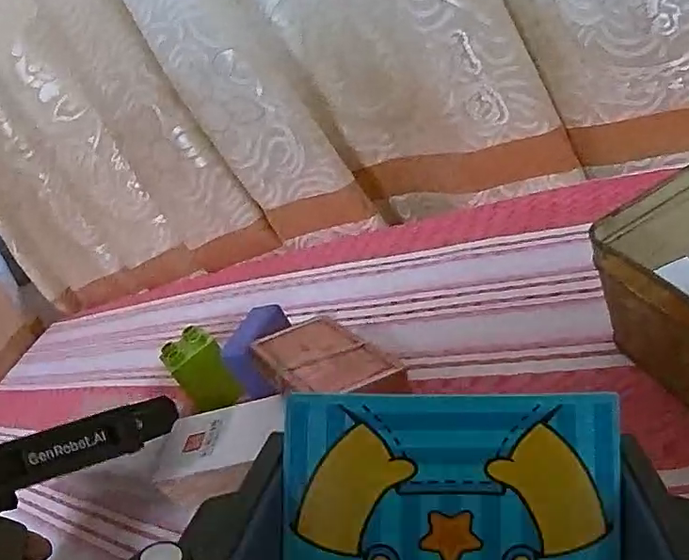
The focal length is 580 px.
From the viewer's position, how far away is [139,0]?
357 mm

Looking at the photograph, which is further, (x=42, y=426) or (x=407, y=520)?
(x=42, y=426)

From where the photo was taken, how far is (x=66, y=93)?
0.470m

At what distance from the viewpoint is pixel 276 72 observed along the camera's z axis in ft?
1.280

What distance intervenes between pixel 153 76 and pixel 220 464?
0.301 metres

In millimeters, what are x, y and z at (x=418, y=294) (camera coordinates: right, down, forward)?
(42, 8, 331)

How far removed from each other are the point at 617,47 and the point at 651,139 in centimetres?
6.6

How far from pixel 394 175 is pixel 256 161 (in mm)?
106

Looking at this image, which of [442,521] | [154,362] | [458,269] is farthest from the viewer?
[154,362]

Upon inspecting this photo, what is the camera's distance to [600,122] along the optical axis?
0.337m

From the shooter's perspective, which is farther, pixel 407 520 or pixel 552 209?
pixel 552 209

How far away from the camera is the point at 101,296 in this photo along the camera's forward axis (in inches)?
24.53

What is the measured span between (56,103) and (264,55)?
0.232m

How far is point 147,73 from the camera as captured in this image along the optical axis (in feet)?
1.335

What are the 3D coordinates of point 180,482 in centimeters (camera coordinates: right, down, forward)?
(-7.9, 9.1, 24.9)

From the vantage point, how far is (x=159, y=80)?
1.340 feet

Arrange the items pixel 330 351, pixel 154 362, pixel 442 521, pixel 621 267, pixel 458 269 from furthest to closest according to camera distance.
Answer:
pixel 154 362, pixel 458 269, pixel 330 351, pixel 621 267, pixel 442 521

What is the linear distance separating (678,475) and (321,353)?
155 millimetres

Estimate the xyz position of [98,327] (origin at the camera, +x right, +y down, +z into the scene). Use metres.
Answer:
(-0.261, 0.047, 0.569)

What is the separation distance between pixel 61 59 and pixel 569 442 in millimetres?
519

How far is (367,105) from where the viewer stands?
0.404 metres

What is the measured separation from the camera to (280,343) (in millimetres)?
272

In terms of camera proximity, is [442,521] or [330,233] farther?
[330,233]
